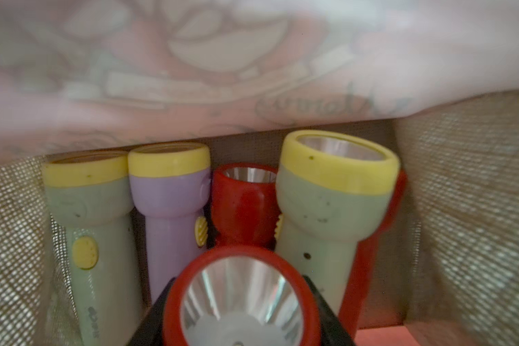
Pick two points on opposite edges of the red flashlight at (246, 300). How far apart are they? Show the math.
Real size: about 4.5 cm
Edge pixels: (166, 300), (314, 300)
Apparent size = 314 - 166 = 148 px
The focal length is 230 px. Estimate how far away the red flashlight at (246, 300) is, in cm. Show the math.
Depth = focal length * real size / apparent size = 230 * 4.5 / 148 = 7.0 cm
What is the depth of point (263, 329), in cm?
7.1
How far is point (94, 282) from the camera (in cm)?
13.0
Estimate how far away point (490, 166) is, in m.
0.084
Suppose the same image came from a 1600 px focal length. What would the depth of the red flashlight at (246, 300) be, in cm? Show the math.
Depth = focal length * real size / apparent size = 1600 * 4.5 / 148 = 48.6 cm
